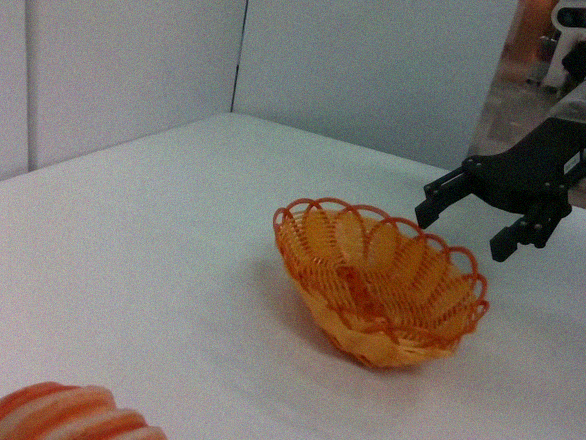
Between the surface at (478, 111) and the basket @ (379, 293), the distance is 461 mm.
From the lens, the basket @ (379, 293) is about 390 mm away.
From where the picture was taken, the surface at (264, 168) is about 641 mm away.
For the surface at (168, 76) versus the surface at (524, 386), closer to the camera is the surface at (524, 386).
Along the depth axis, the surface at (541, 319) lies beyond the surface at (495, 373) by 74 mm.
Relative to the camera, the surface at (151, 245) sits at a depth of 428 mm.
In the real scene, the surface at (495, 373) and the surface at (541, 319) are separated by 99 mm, point to point.
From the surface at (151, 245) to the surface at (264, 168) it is 241 mm.
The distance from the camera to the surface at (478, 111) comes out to 757 mm.
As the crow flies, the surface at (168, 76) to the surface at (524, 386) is 502 mm.
